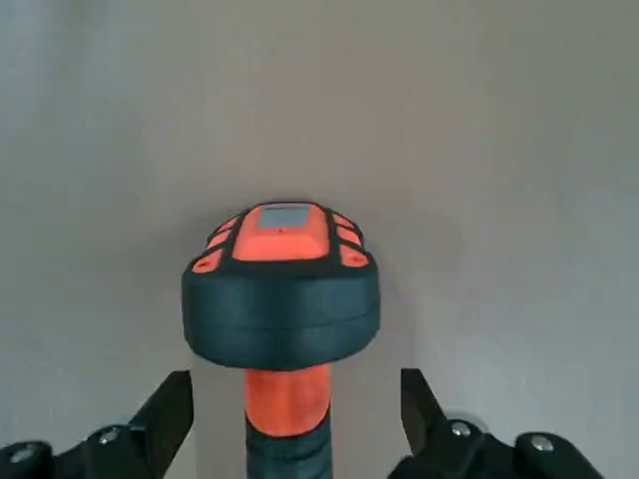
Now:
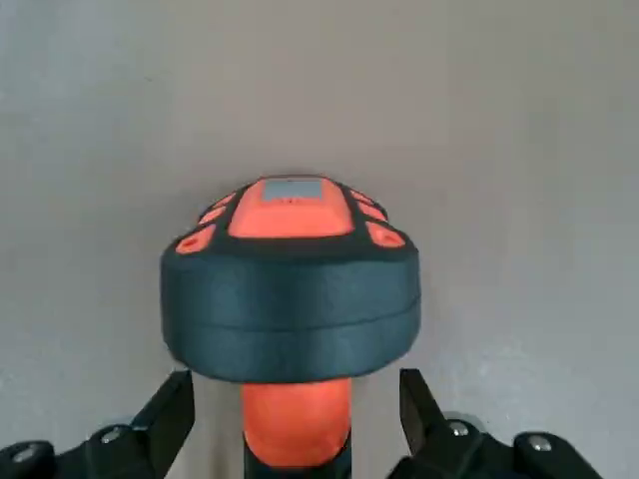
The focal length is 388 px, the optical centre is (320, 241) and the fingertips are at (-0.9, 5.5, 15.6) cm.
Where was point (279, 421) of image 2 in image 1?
[272, 402]
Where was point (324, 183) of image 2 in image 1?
[312, 210]
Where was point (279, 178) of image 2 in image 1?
[273, 204]
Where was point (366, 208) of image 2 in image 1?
[343, 231]
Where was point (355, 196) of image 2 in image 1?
[337, 220]
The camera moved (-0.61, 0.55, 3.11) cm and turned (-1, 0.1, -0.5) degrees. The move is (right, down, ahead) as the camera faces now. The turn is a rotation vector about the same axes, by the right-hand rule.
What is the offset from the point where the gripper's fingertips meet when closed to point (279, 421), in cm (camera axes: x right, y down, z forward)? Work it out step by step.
In image 1: (272, 402)
Lens distortion: small
Without the rotation = (272, 402) rotated by (1, -0.1, 0.5) degrees = (270, 394)
Disparity in y = 394 - 421 = -27 px
Pixels from centre = 394 - 241 = 153 px
Depth = (focal length × move down - pixels from centre × move ahead) / disparity = (388 × 0.55 - 153 × 3.11) / (-27) = (213.4 - 475.83) / (-27) = -262.43 / (-27) = 9.7 cm
Right of the camera = (x - centre x) × depth / focal length = (279 - 320) × 9.7 / 388 = -1.0 cm
Down from the camera = (y - centre y) × depth / focal length = (421 - 241) × 9.7 / 388 = 4.5 cm
Offset = (right, down, depth) - fingertips = (-1.0, 4.5, 9.7) - (-0.9, 5.5, 15.6) = (-0.1, -1.0, -5.9) cm
Between the fingers? no
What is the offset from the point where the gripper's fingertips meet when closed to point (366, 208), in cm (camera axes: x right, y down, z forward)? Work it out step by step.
In image 1: (343, 231)
Lens distortion: small
Without the rotation = (343, 231) rotated by (1, -0.1, 0.5) degrees = (342, 224)
Disparity in x = 342 - 366 = -24 px
Pixels from centre = 342 - 320 = 22 px
Depth = (focal length × move right - pixels from centre × move ahead) / disparity = (388 × (-0.61) - 22 × 3.11) / (-24) = (-236.68 - 68.42) / (-24) = -305.1 / (-24) = 12.7 cm
Right of the camera = (x - centre x) × depth / focal length = (366 - 320) × 12.7 / 388 = 1.5 cm
Down from the camera = (y - centre y) × depth / focal length = (208 - 241) × 12.7 / 388 = -1.1 cm
Offset = (right, down, depth) - fingertips = (1.5, -1.1, 12.7) - (-0.9, 5.5, 15.6) = (2.4, -6.6, -2.9) cm
Between the fingers? no
